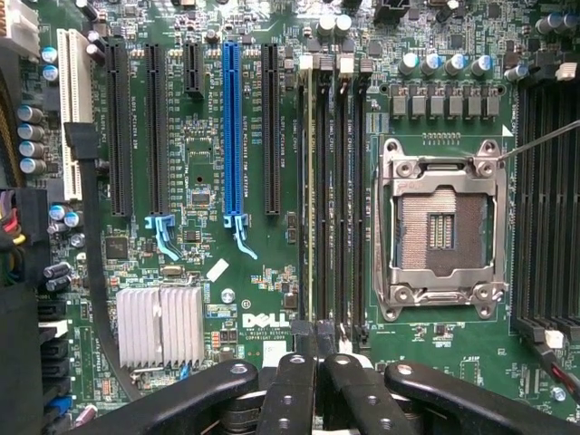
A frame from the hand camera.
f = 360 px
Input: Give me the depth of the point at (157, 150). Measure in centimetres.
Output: 18.9 centimetres.
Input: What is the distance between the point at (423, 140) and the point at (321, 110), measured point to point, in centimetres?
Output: 6.1 centimetres.
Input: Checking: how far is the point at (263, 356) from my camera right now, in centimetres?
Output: 20.6 centimetres.
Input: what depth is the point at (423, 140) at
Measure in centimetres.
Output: 20.1 centimetres.
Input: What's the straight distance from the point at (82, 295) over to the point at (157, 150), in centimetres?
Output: 9.4 centimetres.
